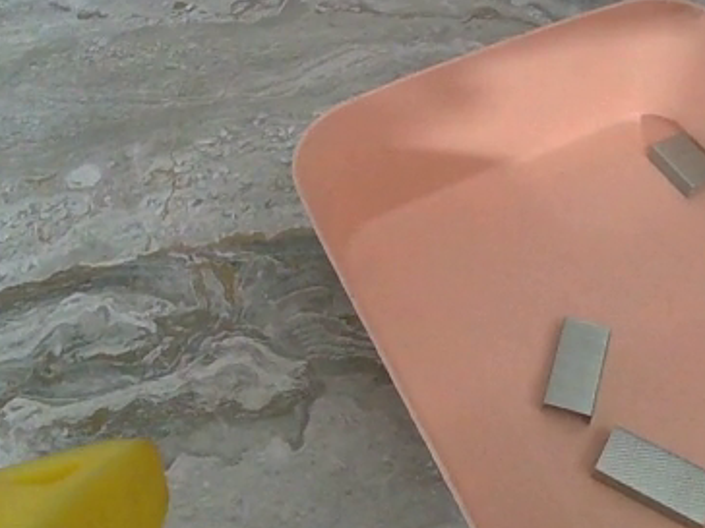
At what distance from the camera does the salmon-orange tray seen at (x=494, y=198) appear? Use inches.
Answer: 8.9
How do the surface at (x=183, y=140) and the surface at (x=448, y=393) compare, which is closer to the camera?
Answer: surface at (x=448, y=393)
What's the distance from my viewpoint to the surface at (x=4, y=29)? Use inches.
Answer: 11.7
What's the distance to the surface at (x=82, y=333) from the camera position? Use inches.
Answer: 8.7
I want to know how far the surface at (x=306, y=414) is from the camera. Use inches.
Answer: 7.8
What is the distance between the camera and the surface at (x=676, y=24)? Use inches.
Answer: 8.2
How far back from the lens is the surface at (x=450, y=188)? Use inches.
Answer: 9.0
